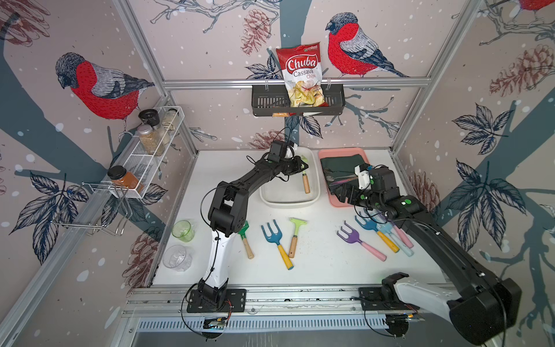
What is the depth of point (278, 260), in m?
0.845
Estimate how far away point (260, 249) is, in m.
0.862
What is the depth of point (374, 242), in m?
0.892
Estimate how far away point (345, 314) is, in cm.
73.2
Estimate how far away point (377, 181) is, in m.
0.601
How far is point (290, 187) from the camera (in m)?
1.055
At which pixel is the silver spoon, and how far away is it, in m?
(329, 178), 1.069 m
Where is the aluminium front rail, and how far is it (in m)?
(261, 302), 0.757 m
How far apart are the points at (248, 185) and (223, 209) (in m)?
0.097
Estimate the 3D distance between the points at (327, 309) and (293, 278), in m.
0.154
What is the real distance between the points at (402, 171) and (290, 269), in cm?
83.4
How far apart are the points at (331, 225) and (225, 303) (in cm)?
50.9
